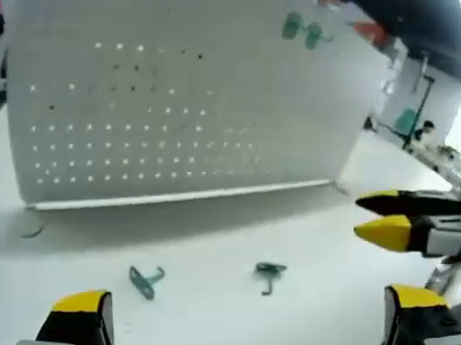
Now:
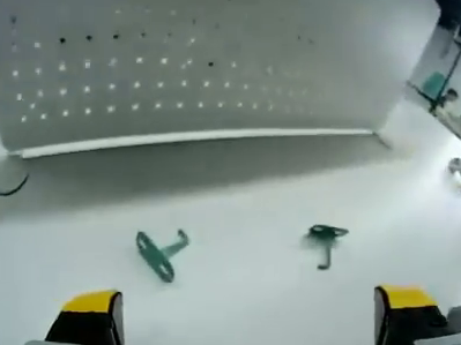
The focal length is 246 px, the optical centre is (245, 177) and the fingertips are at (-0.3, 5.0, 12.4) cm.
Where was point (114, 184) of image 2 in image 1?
[112, 233]
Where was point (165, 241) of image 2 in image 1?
[149, 273]
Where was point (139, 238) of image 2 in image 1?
[131, 270]
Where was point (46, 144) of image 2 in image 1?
[57, 201]
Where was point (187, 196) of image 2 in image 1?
[166, 243]
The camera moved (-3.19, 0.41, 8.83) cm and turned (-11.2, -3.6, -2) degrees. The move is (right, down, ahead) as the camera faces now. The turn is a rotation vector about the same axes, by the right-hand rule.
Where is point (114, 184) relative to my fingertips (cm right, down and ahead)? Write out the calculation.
Same point in image 1: (112, 233)
Lens distortion: too large to triangulate
Depth by eye ≈ 21.8 cm
Right of the camera ≈ -12.9 cm
Down from the camera ≈ 0.7 cm
Offset = (right, down, depth) - fingertips = (-12.9, 0.7, 21.8) - (-0.3, 5.0, 12.4) = (-12.6, -4.3, 9.4) cm
Would the fingertips close on that exact spot? no
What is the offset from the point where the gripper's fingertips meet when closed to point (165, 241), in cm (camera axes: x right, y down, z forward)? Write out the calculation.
Same point in image 1: (149, 273)
Lens distortion: too large to triangulate
Depth by eye ≈ 19.3 cm
Right of the camera ≈ -6.7 cm
Down from the camera ≈ 5.3 cm
Offset = (right, down, depth) - fingertips = (-6.7, 5.3, 19.3) - (-0.3, 5.0, 12.4) = (-6.4, 0.3, 6.9) cm
Would the fingertips close on that exact spot? no
